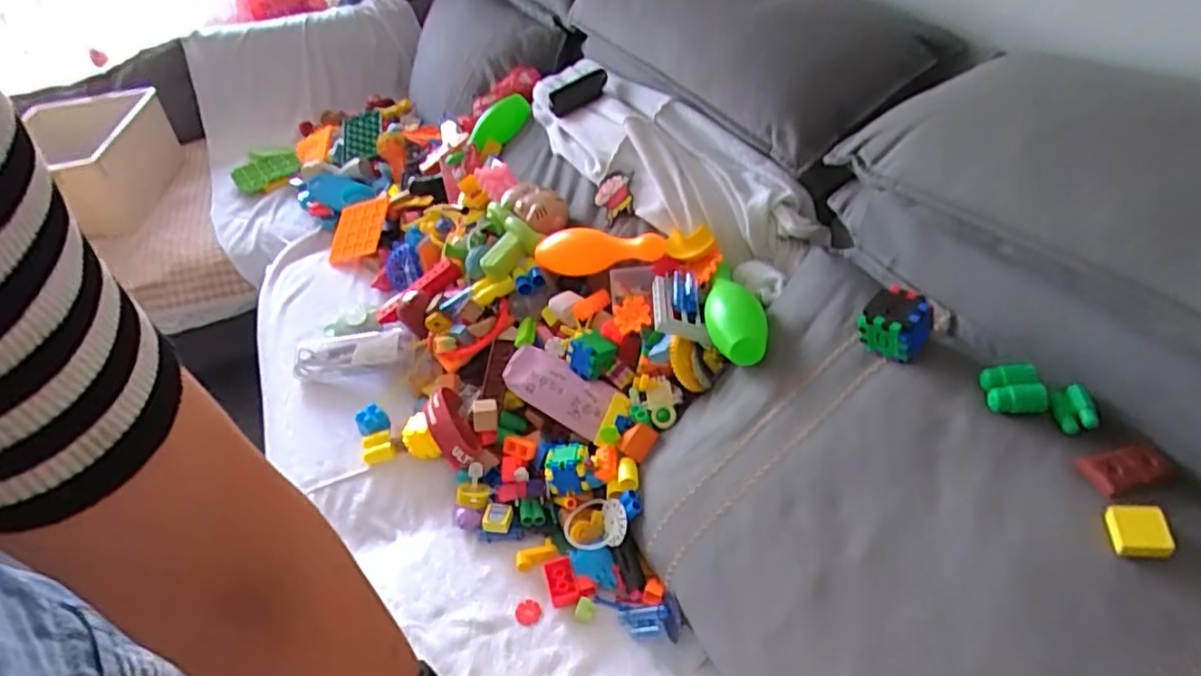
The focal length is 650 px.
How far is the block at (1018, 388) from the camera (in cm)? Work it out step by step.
Opposite edges: (981, 388), (1047, 389)
Real span ≈ 5.8 cm
Span in pixels = sqrt((1047 - 981)^2 + (389 - 388)^2) = 66 px
Distance from the camera = focal length * real span / span in pixels = 650 * 5.8 / 66 = 57.1 cm
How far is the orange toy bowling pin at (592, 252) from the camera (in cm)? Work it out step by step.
Opposite edges: (534, 252), (667, 252)
Real span ≈ 18.8 cm
Span in pixels = 667 - 534 = 133 px
Distance from the camera = focal length * real span / span in pixels = 650 * 18.8 / 133 = 91.9 cm
